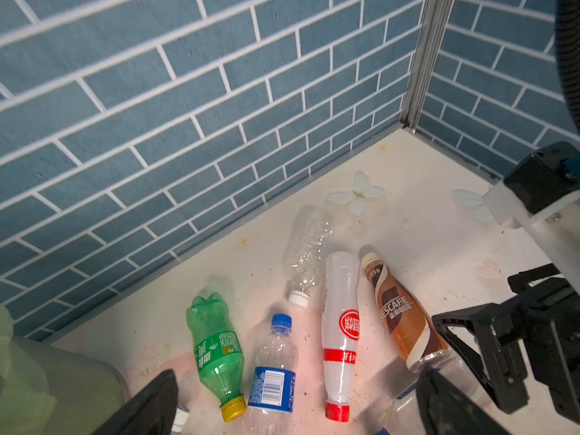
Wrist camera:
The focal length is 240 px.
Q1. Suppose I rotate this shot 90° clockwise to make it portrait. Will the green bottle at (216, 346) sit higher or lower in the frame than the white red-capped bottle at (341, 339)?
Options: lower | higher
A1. higher

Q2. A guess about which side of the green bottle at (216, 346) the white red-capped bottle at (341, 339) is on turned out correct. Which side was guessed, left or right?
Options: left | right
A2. right

